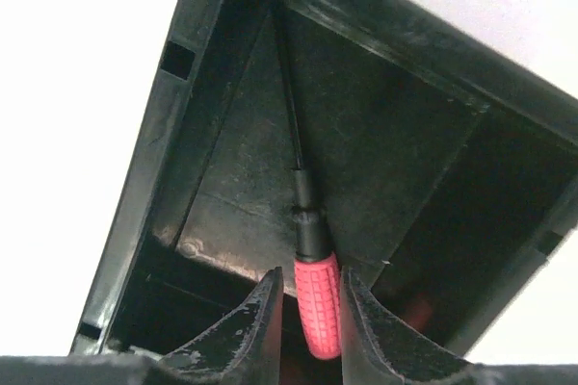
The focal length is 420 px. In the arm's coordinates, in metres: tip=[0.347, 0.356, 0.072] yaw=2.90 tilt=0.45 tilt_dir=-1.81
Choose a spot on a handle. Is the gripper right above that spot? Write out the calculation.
Handle: pixel (317, 306)
Going straight down, the gripper lands at: (313, 228)
Gap right in the image: about 0.003 m
Gap up in the image: about -0.036 m
Image right, in the arm's axes = (cos(yaw), sin(yaw)) = (cos(2.90), sin(2.90)) = (-0.971, 0.239)
Image up, in the arm's axes = (-sin(yaw), cos(yaw)) = (-0.239, -0.971)
Move = gap right * image right + gap up * image up = 0.003 * (-0.971, 0.239) + (-0.036) * (-0.239, -0.971) = (0.006, 0.036) m
Target = tip + move = (0.347, 0.356) + (0.006, 0.036) = (0.353, 0.392) m
Distance to move = sqrt(0.006^2 + 0.036^2) = 0.036 m
Lined up (within 0.02 m)? 0.036 >= 0.02, so no
